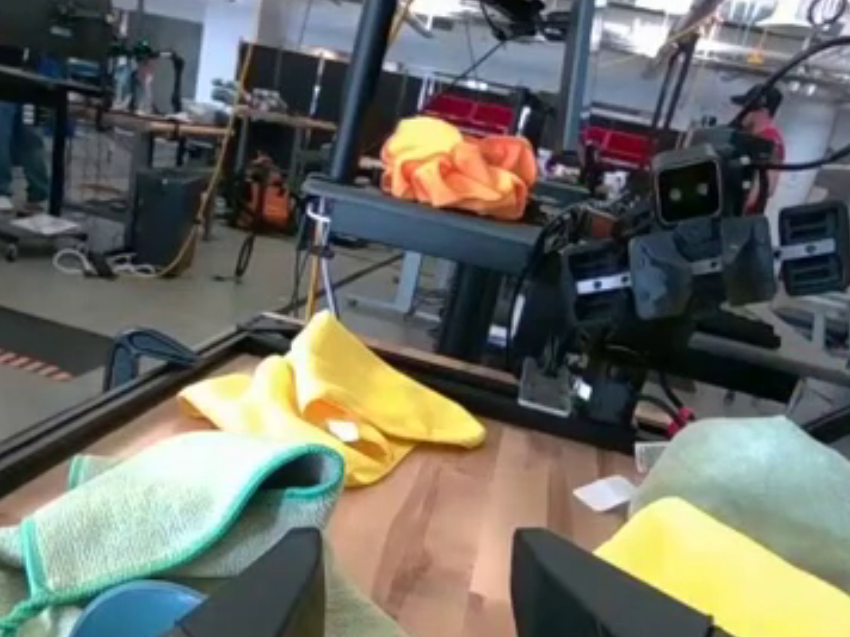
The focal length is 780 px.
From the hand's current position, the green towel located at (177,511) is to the left.
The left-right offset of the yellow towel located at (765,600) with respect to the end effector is 19.2 cm to the right.
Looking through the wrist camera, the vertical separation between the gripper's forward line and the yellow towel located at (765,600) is 15.4 cm down.
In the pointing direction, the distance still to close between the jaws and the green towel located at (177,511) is 20.2 cm.
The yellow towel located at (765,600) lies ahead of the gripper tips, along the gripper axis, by 23.0 cm.
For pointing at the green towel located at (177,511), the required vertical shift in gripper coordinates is down.
